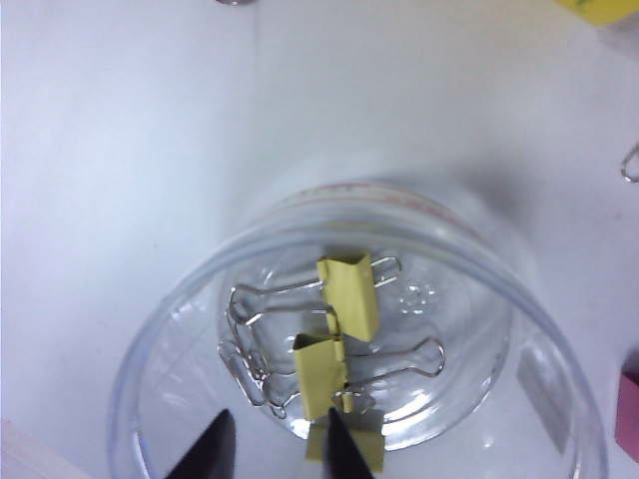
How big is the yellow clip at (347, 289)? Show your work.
Real size ≈ 2.5 cm
Opposite edges: (343, 258), (353, 335)
Size in pixels = √((353 − 343)² + (335 − 258)²) = 78 px
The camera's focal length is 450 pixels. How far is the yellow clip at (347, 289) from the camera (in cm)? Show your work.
Depth = focal length × real size / size in pixels = 450 × 2.5 / 78 = 14.4 cm
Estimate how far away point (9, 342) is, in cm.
17.4
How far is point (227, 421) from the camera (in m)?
0.09
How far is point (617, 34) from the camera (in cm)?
12.5
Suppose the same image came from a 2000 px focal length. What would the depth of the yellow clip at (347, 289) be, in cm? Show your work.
Depth = focal length × real size / size in pixels = 2000 × 2.5 / 78 = 64.1 cm
